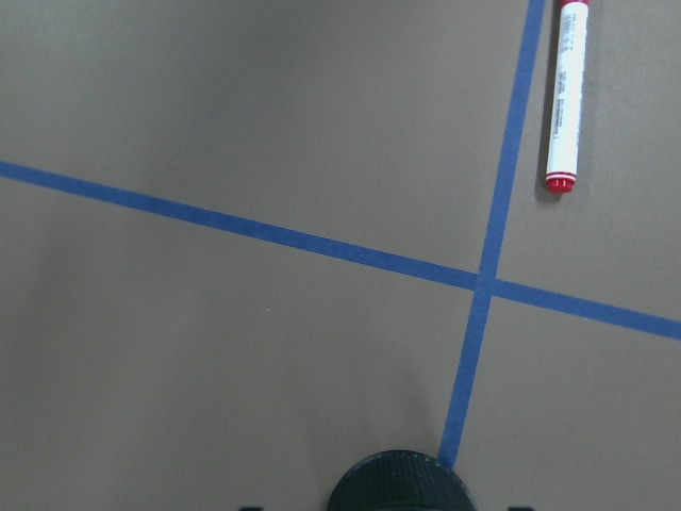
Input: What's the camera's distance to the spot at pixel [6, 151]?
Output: 12.4 inches
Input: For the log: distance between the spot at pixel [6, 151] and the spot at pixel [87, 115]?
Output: 2.3 inches
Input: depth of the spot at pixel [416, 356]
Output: 10.9 inches
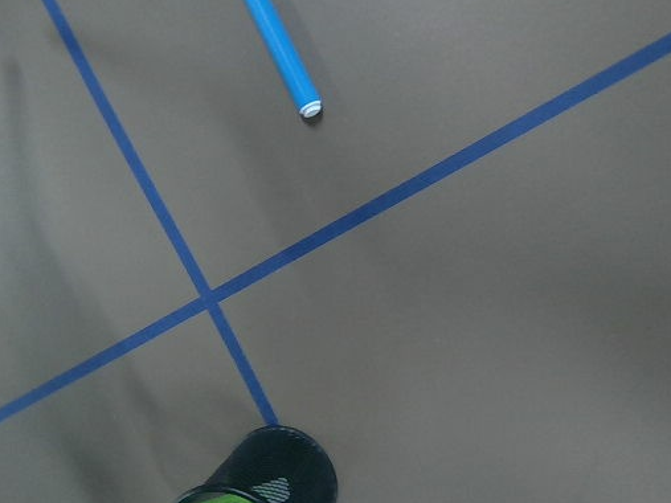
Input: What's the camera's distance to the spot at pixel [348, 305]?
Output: 16.4 inches
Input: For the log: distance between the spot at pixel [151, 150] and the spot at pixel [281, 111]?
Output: 4.0 inches
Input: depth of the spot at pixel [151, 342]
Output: 17.9 inches
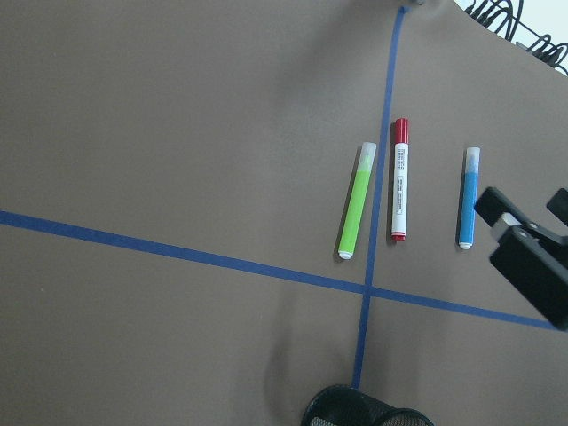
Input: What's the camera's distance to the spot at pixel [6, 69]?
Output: 12.7 inches
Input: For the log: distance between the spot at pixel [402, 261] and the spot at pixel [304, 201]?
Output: 5.6 inches
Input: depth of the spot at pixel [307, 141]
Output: 17.2 inches
